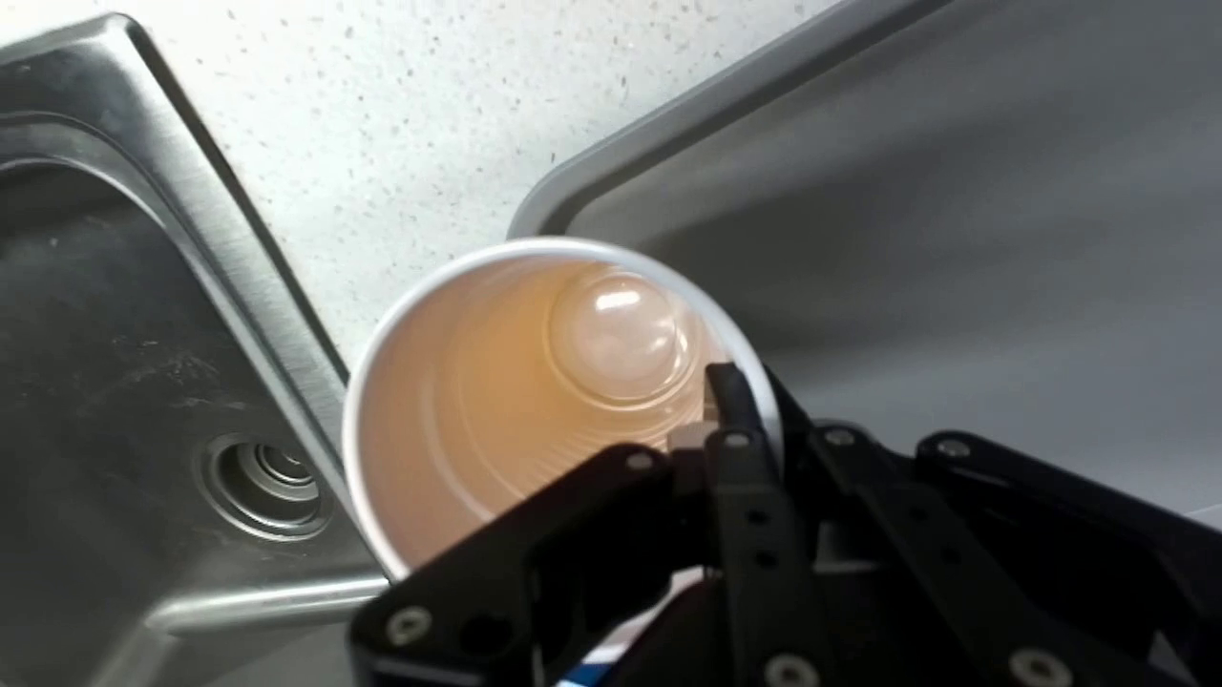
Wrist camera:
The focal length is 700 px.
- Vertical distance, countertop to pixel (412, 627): 8.4 inches
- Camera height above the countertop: 10.4 inches
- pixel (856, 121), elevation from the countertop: 0.0 inches
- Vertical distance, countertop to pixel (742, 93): 0.7 inches
